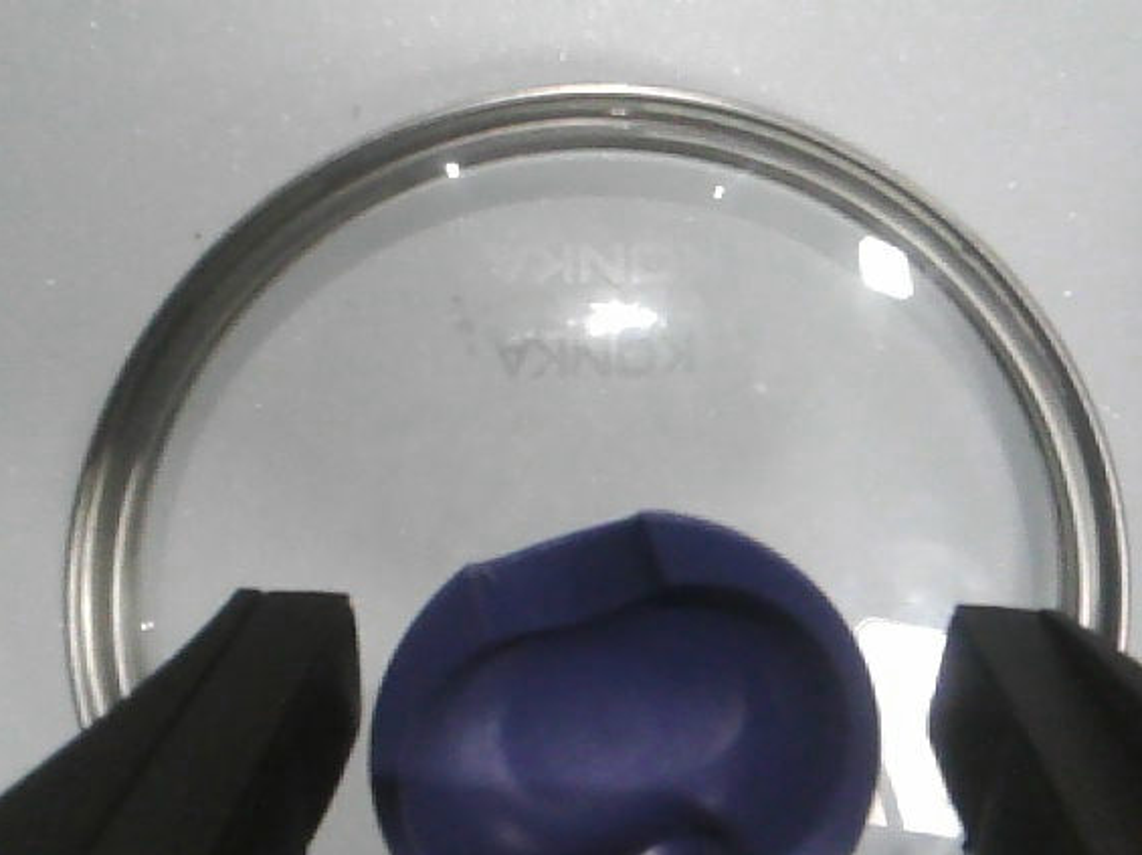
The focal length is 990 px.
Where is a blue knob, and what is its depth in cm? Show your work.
Location: (629, 738)
Opposite edges: (374, 799), (871, 688)
Size in the image = √((871 − 374)² + (799 − 688)²) = 509 px
Real size ≈ 6.1 cm
Depth = focal length × real size / size in the image = 990 × 6.1 / 509 = 11.9 cm
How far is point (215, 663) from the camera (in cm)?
9.2
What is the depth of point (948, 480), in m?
0.18
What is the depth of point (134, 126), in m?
0.16
